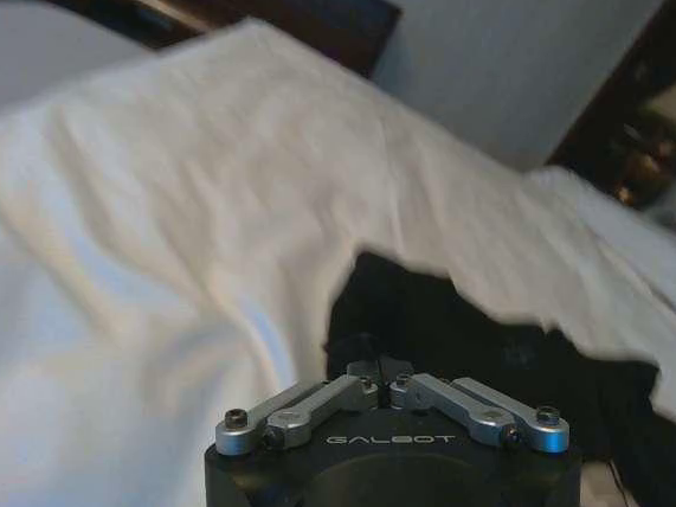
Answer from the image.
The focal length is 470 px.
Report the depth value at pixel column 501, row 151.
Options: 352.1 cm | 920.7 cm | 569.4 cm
352.1 cm
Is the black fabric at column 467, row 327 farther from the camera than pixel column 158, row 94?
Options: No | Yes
No
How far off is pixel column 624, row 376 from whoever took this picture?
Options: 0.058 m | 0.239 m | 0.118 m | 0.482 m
0.482 m
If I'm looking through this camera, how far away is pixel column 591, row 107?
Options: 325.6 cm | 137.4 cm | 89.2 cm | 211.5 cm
325.6 cm
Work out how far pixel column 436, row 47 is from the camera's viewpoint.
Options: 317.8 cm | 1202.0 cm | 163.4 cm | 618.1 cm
317.8 cm
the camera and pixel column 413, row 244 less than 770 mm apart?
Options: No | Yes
Yes
